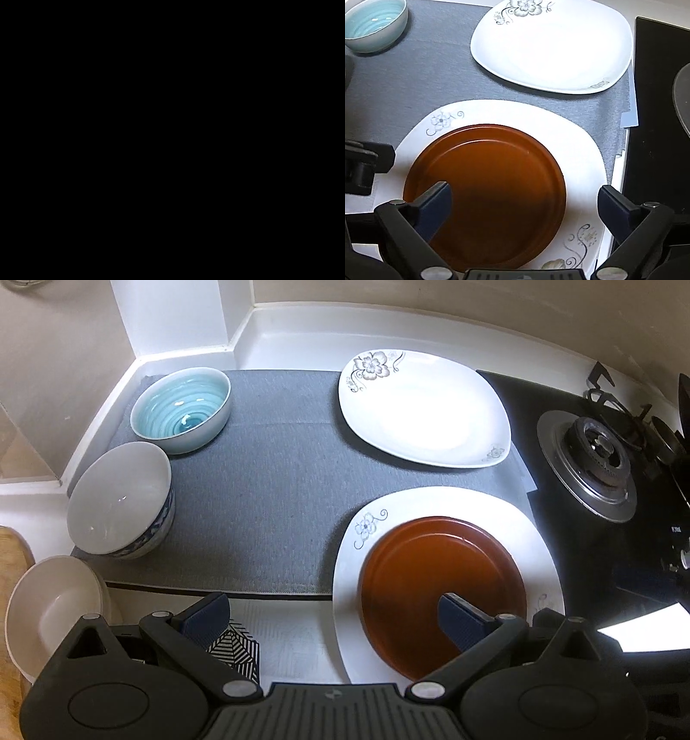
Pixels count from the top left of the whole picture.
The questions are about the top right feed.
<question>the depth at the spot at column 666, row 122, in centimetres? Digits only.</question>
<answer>32.3</answer>
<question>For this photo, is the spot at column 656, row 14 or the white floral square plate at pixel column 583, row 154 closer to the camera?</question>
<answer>white floral square plate at pixel column 583, row 154</answer>
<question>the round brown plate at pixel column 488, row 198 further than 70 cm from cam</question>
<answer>no</answer>
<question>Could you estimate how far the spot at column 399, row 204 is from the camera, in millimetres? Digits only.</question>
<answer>100</answer>
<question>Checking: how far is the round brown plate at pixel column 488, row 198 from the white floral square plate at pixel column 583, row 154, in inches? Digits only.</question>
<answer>3.8</answer>
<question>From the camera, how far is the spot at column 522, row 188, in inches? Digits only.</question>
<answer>10.8</answer>
